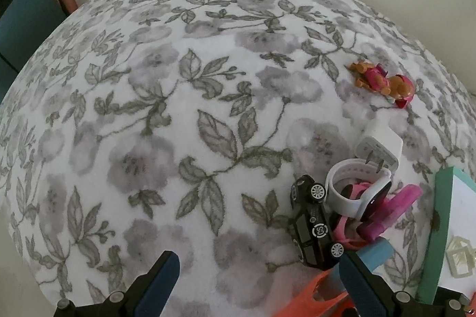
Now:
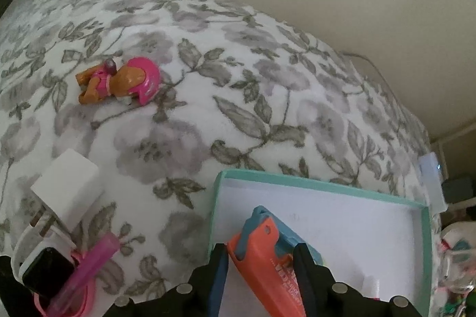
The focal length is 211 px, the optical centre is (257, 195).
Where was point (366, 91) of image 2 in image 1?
out of view
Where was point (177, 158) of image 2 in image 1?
[421, 151]
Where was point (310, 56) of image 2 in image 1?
[458, 96]
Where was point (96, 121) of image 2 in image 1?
[374, 105]
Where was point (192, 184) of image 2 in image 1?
[427, 169]
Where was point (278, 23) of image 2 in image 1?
[437, 62]
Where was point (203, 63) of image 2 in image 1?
[419, 89]
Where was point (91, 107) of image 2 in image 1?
[365, 92]
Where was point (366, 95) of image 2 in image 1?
out of view
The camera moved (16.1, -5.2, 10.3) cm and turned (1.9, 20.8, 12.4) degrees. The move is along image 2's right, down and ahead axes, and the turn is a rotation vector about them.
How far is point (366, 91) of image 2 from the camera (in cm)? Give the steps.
In image 1: out of view, so can't triangulate
Estimated depth ≈ 28.7 cm
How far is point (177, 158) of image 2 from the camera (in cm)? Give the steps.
In image 1: (421, 151)
Lens distortion: too large to triangulate
Estimated depth ≈ 14.9 cm
